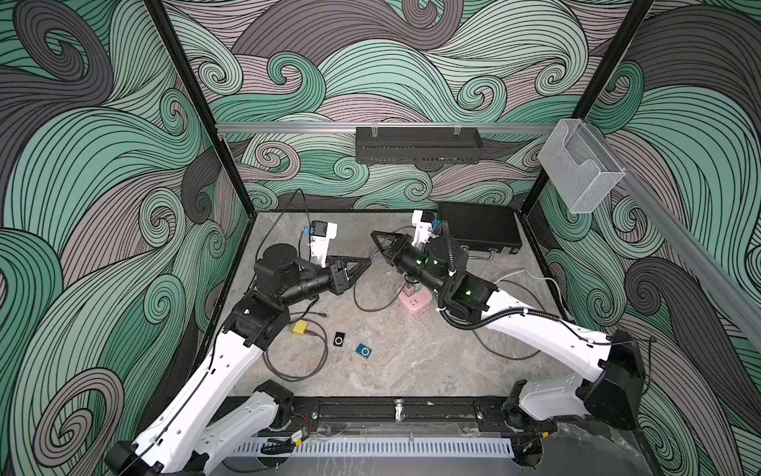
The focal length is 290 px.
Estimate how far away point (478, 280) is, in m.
0.551
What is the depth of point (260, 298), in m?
0.516
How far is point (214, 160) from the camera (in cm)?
100.9
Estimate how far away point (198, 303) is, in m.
0.922
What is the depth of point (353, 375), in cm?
81.7
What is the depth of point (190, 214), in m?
0.882
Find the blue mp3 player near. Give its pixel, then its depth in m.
(363, 350), 0.852 m
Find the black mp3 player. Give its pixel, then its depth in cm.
(339, 340), 87.3 cm
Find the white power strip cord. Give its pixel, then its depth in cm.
(564, 308), 98.2 cm
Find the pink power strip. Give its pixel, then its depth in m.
(415, 303), 0.931 m
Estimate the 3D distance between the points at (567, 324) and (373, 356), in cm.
55.2
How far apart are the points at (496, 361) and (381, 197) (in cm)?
72.6
